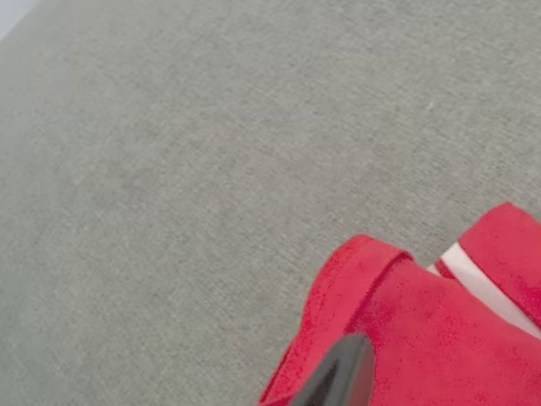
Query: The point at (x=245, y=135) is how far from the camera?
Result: 0.343 meters
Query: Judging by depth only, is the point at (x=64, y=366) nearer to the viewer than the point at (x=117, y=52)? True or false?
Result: True
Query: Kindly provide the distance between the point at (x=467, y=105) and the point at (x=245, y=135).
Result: 0.118 meters
